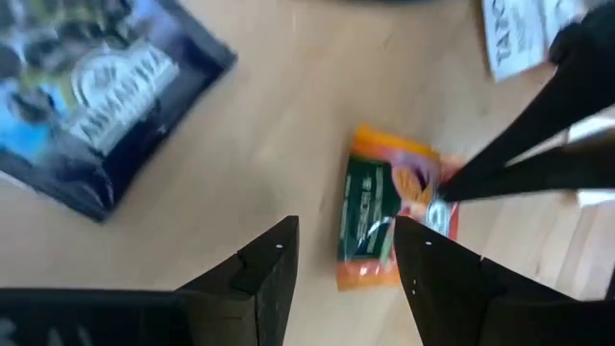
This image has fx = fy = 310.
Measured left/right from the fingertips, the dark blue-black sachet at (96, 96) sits 6.8 cm left.
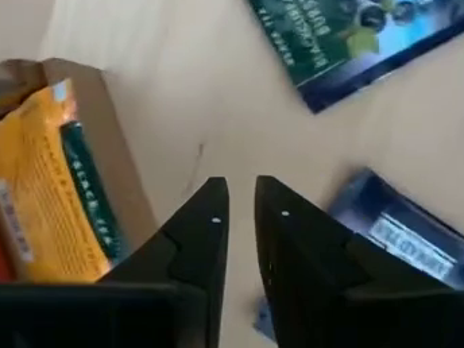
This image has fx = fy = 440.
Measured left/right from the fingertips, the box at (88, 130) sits 4.1 cm left.
